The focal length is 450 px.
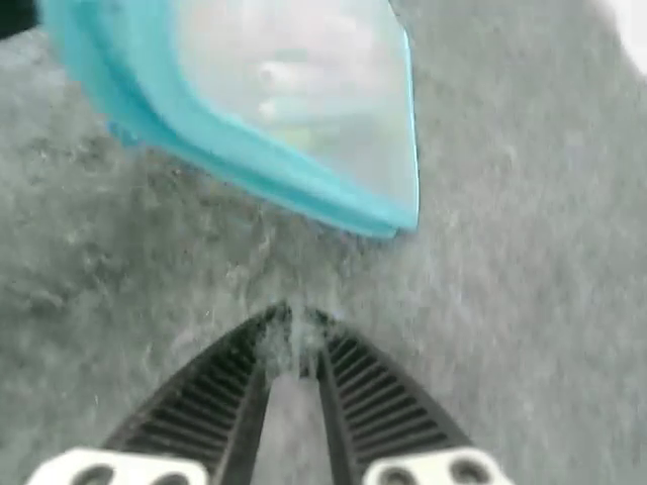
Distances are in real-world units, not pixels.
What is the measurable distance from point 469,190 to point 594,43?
19.5 cm

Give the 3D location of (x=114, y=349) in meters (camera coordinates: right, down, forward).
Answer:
(-0.097, 0.047, 0.202)

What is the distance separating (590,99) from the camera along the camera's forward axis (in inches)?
13.91

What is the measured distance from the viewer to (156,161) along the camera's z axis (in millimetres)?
226

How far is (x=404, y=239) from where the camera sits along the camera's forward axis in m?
0.267

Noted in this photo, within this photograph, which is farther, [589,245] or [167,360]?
[589,245]

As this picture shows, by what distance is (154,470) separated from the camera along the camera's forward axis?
0.222ft

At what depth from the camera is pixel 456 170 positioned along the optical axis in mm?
292

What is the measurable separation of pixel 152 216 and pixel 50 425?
98mm

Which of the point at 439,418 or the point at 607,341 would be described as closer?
the point at 439,418

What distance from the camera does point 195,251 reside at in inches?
8.77

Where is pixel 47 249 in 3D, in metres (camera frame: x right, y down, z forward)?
(-0.126, 0.003, 0.202)

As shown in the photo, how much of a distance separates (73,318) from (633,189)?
37.9cm

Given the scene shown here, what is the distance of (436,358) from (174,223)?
0.515ft

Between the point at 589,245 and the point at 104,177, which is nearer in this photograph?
the point at 104,177

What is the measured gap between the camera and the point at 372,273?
254mm

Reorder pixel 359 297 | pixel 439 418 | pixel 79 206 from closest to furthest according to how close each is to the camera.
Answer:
pixel 439 418 < pixel 79 206 < pixel 359 297

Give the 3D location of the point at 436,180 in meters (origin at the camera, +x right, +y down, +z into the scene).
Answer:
(0.064, -0.039, 0.285)

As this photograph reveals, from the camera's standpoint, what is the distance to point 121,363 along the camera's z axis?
0.202 m

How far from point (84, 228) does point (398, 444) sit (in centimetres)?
18.4

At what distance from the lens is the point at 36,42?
0.219 m

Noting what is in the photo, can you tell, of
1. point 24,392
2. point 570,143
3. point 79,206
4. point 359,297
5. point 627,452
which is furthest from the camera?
point 570,143

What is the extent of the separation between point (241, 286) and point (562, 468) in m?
0.214
